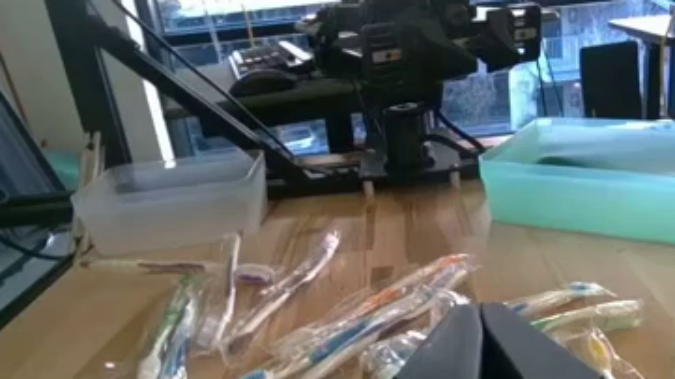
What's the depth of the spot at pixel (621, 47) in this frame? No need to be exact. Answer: 319 cm
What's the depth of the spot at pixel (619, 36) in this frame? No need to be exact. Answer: 335 cm
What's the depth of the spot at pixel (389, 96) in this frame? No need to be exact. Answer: 71 cm
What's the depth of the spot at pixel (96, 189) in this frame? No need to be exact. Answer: 70 cm
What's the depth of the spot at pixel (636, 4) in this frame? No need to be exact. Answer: 333 cm
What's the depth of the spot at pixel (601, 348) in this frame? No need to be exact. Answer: 37 cm
